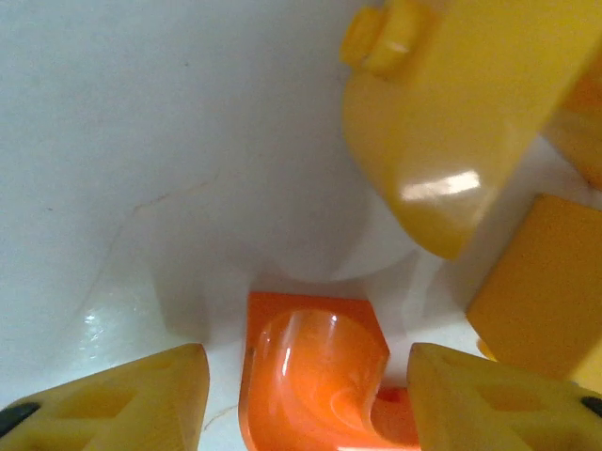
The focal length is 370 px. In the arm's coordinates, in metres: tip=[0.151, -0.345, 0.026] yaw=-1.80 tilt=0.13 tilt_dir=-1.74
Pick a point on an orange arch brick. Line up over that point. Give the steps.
Orange arch brick: pixel (315, 371)
Going straight down, the gripper lands at: (307, 362)
Offset right in the picture ≈ 0.001 m
Offset up in the picture ≈ 0.002 m
Picture right, in the arm's axes = (cos(yaw), sin(yaw)) = (cos(-1.80), sin(-1.80)) = (-0.227, -0.974)
Picture up, in the arm's axes = (-sin(yaw), cos(yaw)) = (0.974, -0.227)
Move = offset right × picture right + offset up × picture up = 0.001 × (-0.227, -0.974) + 0.002 × (0.974, -0.227) = (0.002, -0.001) m
Target = tip + move = (0.151, -0.345) + (0.002, -0.001) = (0.153, -0.346) m
Length of the move = √(0.002² + (-0.001)²) = 0.002 m
Lined up to begin with (within 0.02 m)? 0.002 < 0.02, so yes
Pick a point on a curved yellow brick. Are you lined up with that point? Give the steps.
Curved yellow brick: pixel (451, 123)
Going straight down, the gripper lands at: (307, 362)
Offset right in the picture ≈ 0.015 m
Offset up in the picture ≈ 0.063 m
Picture right, in the arm's axes = (cos(yaw), sin(yaw)) = (cos(-1.80), sin(-1.80)) = (-0.227, -0.974)
Picture up, in the arm's axes = (-sin(yaw), cos(yaw)) = (0.974, -0.227)
Move = offset right × picture right + offset up × picture up = 0.015 × (-0.227, -0.974) + 0.063 × (0.974, -0.227) = (0.058, -0.029) m
Target = tip + move = (0.151, -0.345) + (0.058, -0.029) = (0.209, -0.374) m
Length of the move = √(0.058² + (-0.029)²) = 0.065 m
Lined up (within 0.02 m)? 0.065 ≥ 0.02, so no
